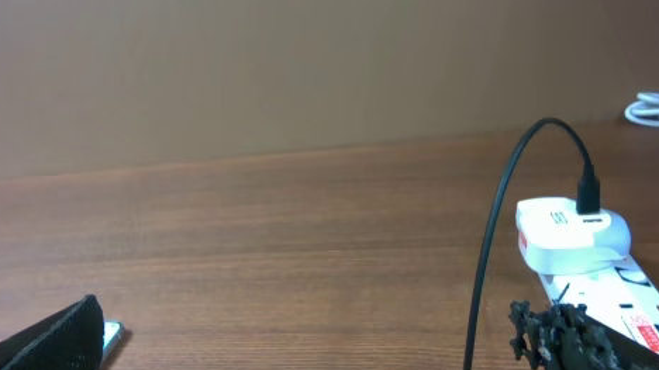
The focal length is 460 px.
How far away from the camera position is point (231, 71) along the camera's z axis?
59.7 cm

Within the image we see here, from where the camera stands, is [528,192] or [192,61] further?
[192,61]

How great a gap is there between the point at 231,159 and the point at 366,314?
363 millimetres

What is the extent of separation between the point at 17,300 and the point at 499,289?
1.408 feet

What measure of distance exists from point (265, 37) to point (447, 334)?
0.416 m

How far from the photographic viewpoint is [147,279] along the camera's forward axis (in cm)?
43.0

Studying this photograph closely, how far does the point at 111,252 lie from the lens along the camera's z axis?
477 mm

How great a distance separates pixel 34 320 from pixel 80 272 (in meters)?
0.064

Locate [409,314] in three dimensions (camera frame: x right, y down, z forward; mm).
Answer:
(59, 96, 346)

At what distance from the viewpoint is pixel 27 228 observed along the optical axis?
55.1 centimetres

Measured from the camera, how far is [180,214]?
1.737ft

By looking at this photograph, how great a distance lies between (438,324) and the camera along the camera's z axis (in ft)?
1.097

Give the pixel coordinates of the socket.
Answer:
(589, 244)

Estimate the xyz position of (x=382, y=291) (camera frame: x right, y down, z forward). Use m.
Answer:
(0.042, 0.085, 0.371)

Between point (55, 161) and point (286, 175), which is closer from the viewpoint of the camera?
point (286, 175)

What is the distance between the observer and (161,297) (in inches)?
15.91

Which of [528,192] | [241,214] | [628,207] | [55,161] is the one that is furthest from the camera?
[55,161]

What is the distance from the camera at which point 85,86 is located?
623 mm
